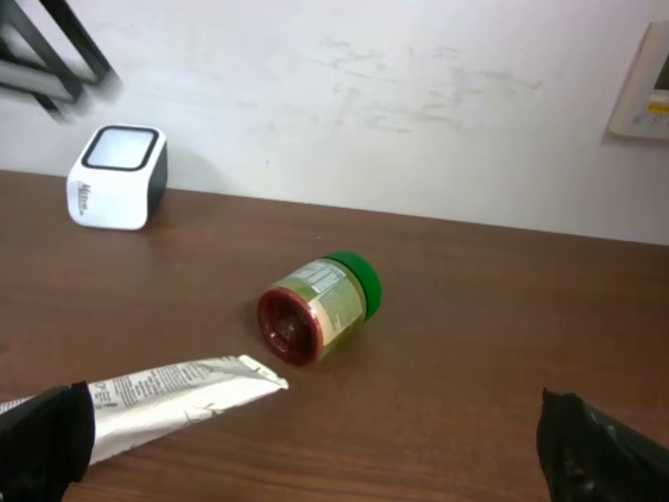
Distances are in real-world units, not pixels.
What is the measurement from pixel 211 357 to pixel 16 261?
0.804 feet

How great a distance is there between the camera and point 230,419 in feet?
0.982

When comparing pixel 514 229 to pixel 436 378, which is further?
pixel 514 229

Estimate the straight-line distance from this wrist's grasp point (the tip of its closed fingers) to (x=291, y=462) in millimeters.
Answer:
207

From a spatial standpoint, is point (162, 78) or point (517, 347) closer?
point (517, 347)

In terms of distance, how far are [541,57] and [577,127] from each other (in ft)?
0.332

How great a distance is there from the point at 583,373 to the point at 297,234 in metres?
0.322

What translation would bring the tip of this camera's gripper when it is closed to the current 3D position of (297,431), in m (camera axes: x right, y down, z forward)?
(-0.018, 0.085, 0.204)

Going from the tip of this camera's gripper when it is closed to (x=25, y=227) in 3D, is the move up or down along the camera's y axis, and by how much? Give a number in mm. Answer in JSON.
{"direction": "up", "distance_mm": 61}

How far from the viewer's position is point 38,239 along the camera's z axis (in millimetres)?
469

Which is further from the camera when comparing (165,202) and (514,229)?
(514,229)

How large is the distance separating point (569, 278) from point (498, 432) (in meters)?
0.283

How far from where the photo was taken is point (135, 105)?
57.5 cm

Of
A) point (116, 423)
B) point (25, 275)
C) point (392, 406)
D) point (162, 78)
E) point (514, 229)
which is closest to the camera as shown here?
point (116, 423)

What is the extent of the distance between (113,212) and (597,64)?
58.4 centimetres

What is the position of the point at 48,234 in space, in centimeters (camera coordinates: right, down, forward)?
(-31.7, -1.8, 47.7)

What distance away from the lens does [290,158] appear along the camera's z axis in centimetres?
60.5

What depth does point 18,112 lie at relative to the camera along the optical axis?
22.88 inches

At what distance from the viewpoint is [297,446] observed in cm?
28.8

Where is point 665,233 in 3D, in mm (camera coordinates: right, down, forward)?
(451, -24, 645)

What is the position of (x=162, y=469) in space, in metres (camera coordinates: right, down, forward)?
(-0.102, 0.130, 0.261)

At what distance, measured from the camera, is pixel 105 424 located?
235mm

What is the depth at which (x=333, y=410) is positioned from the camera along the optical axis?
1.047 ft

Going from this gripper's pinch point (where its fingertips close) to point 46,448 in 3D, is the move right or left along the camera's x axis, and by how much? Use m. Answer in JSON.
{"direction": "left", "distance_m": 0.046}

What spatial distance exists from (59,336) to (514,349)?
38.2cm

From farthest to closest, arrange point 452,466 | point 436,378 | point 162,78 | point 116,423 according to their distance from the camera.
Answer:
point 162,78 > point 436,378 > point 452,466 > point 116,423

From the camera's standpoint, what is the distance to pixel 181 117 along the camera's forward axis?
1.909 ft
